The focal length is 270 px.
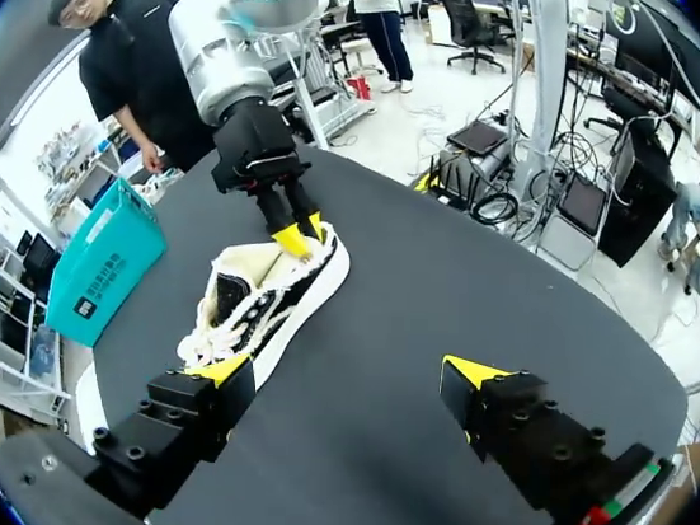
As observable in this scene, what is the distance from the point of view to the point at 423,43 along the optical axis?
2.883 m

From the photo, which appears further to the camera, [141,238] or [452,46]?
[452,46]

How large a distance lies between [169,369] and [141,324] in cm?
13.6

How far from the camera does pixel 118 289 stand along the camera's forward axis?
40.2 centimetres

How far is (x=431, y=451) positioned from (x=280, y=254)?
0.264 meters

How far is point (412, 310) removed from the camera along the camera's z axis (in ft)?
0.927

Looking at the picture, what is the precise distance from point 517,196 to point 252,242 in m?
1.133

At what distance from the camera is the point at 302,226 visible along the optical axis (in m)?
0.302

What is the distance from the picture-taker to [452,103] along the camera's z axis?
1818 mm

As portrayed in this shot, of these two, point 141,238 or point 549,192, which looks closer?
point 141,238

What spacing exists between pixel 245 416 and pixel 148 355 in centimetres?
23.2

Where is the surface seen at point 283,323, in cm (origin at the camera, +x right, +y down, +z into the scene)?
(-7.1, 6.5, 27.7)

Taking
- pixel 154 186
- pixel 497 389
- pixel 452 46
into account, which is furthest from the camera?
pixel 452 46

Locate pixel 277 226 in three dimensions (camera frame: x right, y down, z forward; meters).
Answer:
(-0.076, -0.038, 0.275)

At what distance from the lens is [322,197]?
409 millimetres

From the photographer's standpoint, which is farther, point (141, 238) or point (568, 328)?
point (141, 238)

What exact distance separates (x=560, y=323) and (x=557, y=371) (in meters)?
0.055

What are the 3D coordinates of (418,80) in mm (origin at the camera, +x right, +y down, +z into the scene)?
(676, -1796, 2150)

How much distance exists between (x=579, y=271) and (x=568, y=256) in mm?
113

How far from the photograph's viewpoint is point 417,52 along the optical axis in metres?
2.655

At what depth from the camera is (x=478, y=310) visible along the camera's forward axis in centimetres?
26.3

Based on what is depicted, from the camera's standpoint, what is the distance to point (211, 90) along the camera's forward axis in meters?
0.218

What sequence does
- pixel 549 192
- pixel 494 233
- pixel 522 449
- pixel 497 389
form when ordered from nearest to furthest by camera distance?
pixel 522 449 → pixel 497 389 → pixel 494 233 → pixel 549 192
